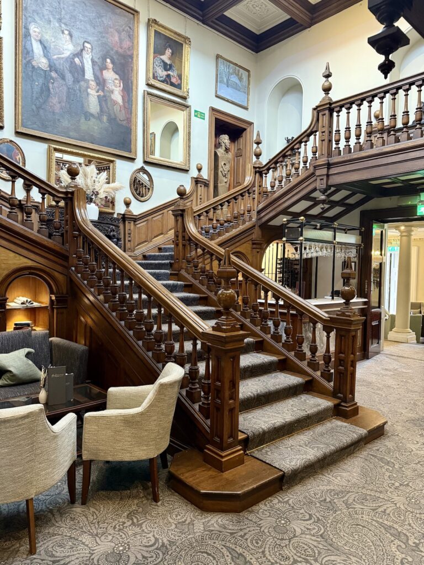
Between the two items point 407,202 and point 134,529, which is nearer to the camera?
point 134,529

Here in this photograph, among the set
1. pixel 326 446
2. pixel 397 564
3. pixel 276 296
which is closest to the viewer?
pixel 397 564

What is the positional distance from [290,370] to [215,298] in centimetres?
138

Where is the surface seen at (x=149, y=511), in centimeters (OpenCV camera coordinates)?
(-42, 155, 265)

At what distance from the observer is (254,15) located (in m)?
9.96

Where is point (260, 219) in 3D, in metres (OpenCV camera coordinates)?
(0.87, -1.14, 7.09)

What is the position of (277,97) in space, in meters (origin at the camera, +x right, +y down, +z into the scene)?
(1.78, -5.01, 10.64)

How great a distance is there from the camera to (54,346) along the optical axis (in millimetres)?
4562

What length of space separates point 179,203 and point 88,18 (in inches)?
178

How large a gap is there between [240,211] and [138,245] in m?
2.03

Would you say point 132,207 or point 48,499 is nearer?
point 48,499

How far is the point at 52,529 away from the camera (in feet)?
8.07

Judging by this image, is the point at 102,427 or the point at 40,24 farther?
the point at 40,24

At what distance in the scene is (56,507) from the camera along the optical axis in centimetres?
269

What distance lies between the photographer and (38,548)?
2295mm

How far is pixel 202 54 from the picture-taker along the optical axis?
31.0 feet

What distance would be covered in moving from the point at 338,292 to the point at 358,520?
5.59 meters

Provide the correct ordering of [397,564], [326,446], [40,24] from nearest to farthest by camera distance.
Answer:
[397,564], [326,446], [40,24]

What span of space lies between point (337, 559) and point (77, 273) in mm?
3729

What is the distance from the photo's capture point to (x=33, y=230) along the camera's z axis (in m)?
4.57

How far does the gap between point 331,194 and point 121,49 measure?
5.09 meters

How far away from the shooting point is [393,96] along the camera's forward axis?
17.8 ft

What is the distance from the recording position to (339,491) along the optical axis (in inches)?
115
